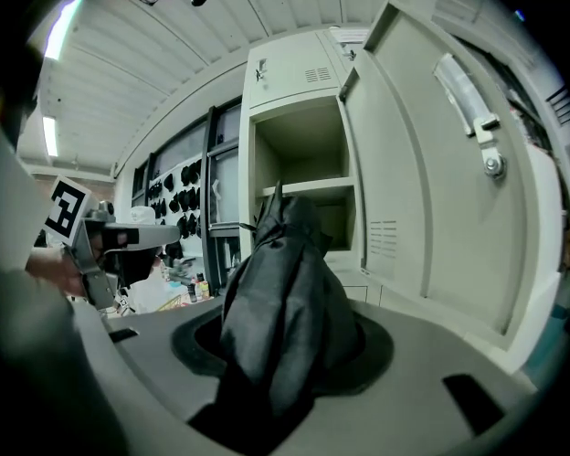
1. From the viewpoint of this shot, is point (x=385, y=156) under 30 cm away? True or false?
True.
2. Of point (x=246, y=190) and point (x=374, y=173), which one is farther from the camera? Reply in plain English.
Point (x=246, y=190) lies farther out.
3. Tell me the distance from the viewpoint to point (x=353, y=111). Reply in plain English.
It's about 22.7 cm away.
